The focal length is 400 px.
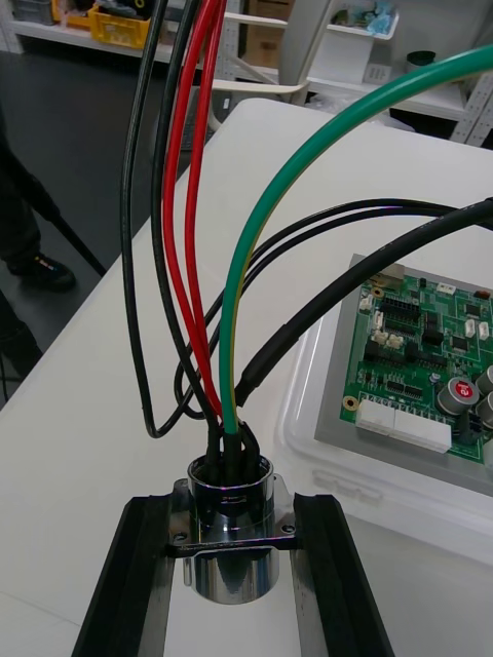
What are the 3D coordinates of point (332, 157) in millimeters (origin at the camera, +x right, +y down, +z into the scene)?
(157, -299, 708)

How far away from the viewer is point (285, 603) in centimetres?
28.9

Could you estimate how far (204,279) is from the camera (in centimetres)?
49.6

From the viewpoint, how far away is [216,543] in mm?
95

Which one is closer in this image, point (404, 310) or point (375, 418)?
point (375, 418)

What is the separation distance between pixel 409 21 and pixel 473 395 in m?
2.861

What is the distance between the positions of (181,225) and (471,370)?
1.362 feet

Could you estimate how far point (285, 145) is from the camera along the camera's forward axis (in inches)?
28.49

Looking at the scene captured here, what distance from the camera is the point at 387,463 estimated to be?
0.753 feet

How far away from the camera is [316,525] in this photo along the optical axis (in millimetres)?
90

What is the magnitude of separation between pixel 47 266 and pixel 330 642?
1.572 meters

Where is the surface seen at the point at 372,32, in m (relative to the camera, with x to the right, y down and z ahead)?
(0.677, -1.548, 2.087)

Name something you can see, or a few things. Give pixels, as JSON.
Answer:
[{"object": "wire harness", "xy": [235, 309]}]

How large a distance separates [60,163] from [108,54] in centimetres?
153.1

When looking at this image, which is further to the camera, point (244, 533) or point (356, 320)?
point (356, 320)

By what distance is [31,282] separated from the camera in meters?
1.513

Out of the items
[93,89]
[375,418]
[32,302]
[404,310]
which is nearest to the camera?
[375,418]

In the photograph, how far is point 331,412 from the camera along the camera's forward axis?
0.779 feet
